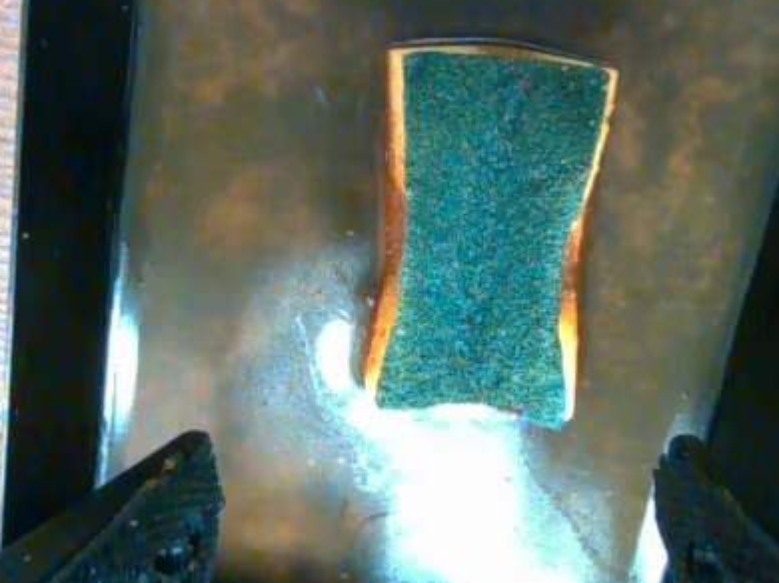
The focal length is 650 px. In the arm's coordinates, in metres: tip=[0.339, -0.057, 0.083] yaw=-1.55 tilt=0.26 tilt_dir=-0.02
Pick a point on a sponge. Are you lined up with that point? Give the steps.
Sponge: at (498, 104)
Going straight down, the gripper lands at: (431, 330)
Gap right in the picture: about 0.014 m
Gap up in the picture: about 0.053 m
Picture right, in the arm's axes = (cos(yaw), sin(yaw)) = (cos(-1.55), sin(-1.55)) = (0.021, -1.000)
Picture up, in the arm's axes = (-sin(yaw), cos(yaw)) = (1.000, 0.021)
Move = gap right * picture right + gap up * picture up = 0.014 * (0.021, -1.000) + 0.053 * (1.000, 0.021) = (0.053, -0.013) m
Goal = tip + move = (0.339, -0.057) + (0.053, -0.013) = (0.392, -0.070) m
Distance to move = sqrt(0.053^2 + (-0.013)^2) = 0.055 m
Lined up (within 0.02 m)? 0.055 >= 0.02, so no
